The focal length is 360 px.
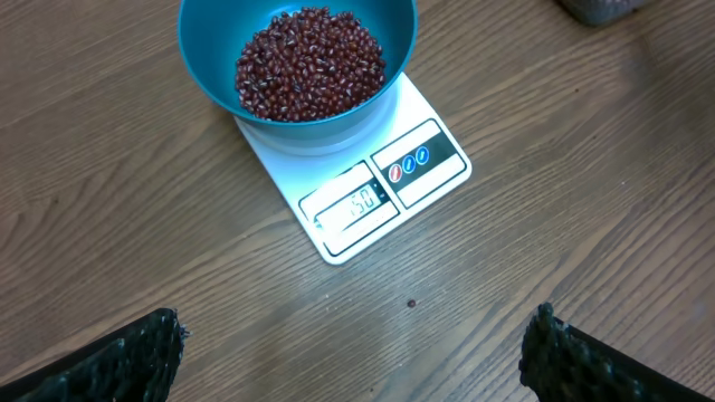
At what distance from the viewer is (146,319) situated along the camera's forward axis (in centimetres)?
8.4

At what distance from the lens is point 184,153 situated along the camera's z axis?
0.33 m

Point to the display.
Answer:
(360, 203)

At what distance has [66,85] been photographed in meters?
0.35

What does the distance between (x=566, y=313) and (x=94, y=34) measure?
0.52 meters

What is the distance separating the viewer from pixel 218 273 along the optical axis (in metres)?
0.31

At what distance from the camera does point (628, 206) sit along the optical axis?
32.5cm

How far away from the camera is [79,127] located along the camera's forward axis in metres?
0.34

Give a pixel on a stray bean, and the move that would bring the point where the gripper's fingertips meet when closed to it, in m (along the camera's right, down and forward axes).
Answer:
[412, 302], offset (0.046, 0.049, 0.206)

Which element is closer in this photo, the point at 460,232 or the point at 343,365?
the point at 343,365

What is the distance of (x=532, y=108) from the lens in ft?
1.15

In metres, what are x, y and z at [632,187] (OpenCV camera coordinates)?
(0.251, -0.014, 0.329)

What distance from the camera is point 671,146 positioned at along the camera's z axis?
340 millimetres

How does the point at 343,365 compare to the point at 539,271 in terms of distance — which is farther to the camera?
the point at 539,271

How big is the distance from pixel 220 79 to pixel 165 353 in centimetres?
24.3

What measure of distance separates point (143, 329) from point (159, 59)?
1.189ft

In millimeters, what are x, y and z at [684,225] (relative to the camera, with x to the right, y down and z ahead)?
(291, 20, 321)

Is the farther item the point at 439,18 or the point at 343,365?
the point at 439,18

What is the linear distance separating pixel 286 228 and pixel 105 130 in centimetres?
20.0
